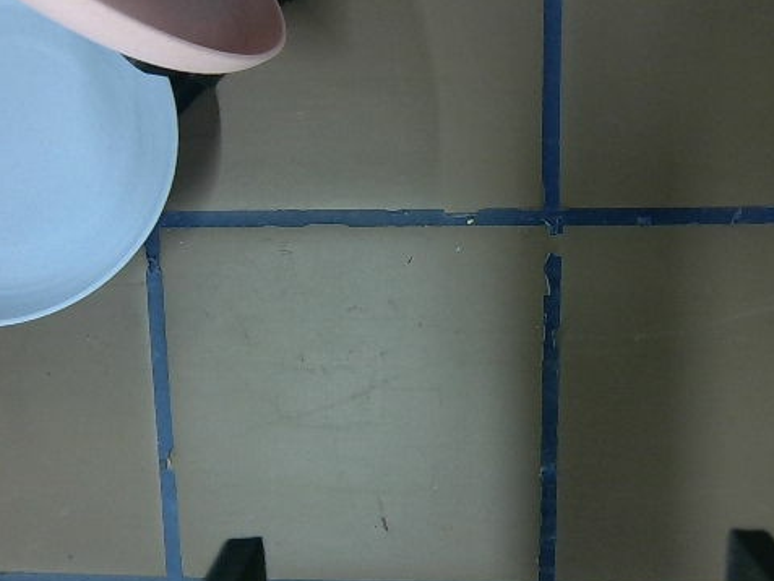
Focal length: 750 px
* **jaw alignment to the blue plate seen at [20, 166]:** Left: 9.8 inches, then up: 3.6 inches.
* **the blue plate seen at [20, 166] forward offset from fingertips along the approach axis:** 10.9 inches.
